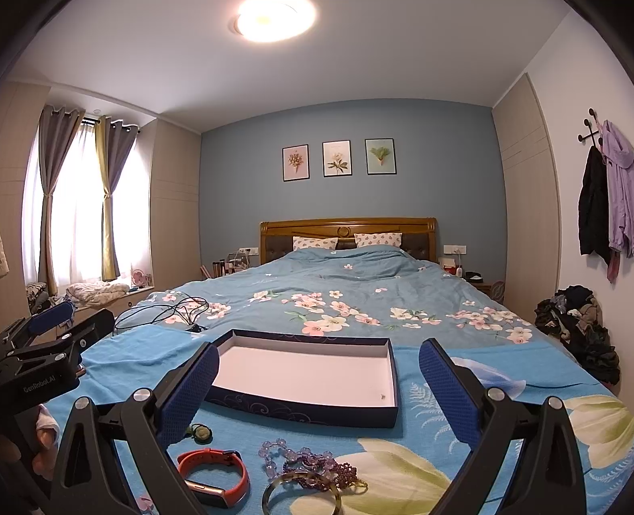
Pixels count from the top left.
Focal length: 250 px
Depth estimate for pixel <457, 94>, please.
Roughly 1.88m
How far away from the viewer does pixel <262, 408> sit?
Roughly 0.24m
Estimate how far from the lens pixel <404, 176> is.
Roughly 2.28m
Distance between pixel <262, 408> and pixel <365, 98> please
Roughly 2.88m
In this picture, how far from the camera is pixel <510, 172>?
Roughly 1.82m
